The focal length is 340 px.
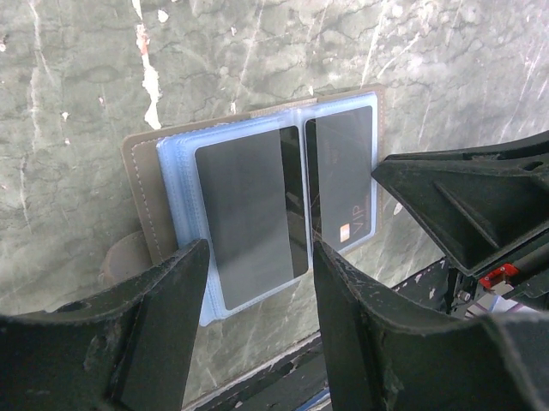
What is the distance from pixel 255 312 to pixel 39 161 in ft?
0.44

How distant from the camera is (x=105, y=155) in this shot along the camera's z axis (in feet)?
0.42

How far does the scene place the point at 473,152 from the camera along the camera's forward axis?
0.19m

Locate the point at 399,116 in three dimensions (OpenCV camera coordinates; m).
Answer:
(0.085, -0.062, 0.227)

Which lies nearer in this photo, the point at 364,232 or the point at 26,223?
the point at 26,223

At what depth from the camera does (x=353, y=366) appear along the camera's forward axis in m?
0.08

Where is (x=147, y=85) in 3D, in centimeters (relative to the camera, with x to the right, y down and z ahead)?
(-4.9, -4.8, 13.1)

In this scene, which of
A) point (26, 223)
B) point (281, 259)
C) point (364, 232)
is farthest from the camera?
point (364, 232)

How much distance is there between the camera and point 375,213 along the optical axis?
231 mm

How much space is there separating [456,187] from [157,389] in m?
0.17

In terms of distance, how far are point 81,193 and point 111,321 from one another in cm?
8.2

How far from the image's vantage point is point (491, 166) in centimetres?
16.8

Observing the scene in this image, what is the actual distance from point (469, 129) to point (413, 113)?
0.09 m

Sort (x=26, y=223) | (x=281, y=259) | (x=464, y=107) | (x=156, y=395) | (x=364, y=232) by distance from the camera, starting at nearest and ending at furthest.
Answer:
(x=156, y=395) → (x=26, y=223) → (x=281, y=259) → (x=364, y=232) → (x=464, y=107)

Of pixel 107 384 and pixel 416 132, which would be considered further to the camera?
pixel 416 132

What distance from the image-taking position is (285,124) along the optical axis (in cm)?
16.3

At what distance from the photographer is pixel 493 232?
0.584ft

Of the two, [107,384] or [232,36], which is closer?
[107,384]

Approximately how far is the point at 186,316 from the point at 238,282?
56 millimetres

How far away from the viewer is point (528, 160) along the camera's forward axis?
0.531 feet

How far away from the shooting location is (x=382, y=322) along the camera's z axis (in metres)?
0.06

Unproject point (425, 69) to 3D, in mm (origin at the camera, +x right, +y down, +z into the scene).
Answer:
(105, -95, 230)

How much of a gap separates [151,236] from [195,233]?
1.9cm
